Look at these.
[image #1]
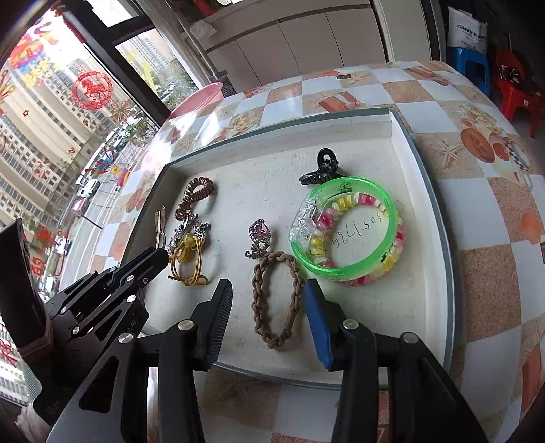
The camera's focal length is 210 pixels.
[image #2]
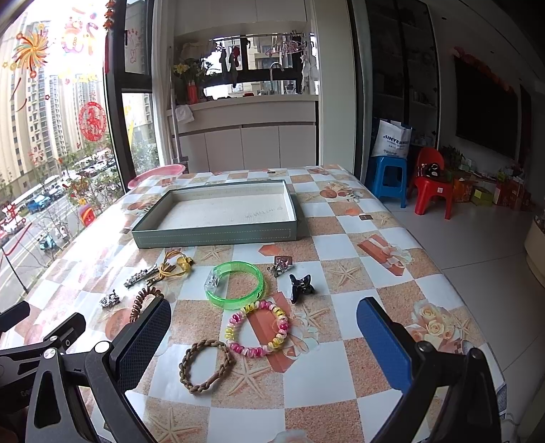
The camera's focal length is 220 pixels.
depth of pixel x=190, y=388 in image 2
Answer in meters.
Approximately 0.143 meters.

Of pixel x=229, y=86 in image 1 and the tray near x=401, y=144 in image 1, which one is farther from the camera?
Pixel x=229, y=86 in image 1.

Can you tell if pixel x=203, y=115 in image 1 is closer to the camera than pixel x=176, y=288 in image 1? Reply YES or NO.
NO.

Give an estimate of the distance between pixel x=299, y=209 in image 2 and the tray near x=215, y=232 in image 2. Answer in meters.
Approximately 0.189 meters.

